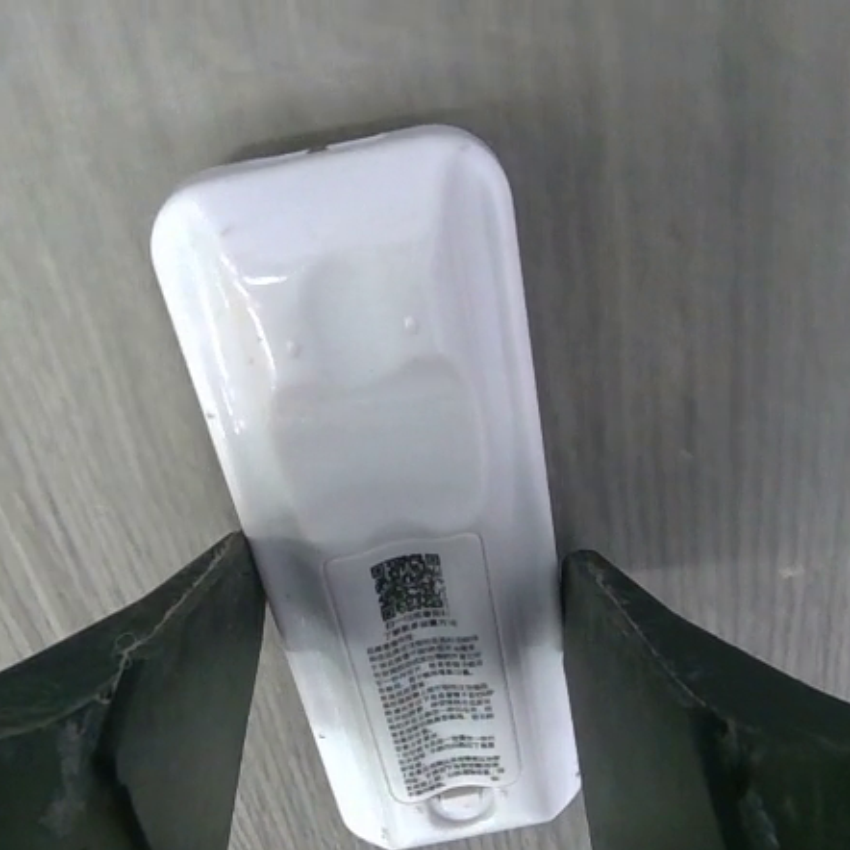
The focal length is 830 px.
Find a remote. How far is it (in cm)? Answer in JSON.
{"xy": [362, 325], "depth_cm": 11.3}
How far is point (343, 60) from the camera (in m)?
0.12
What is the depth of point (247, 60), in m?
0.12
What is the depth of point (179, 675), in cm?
9.5
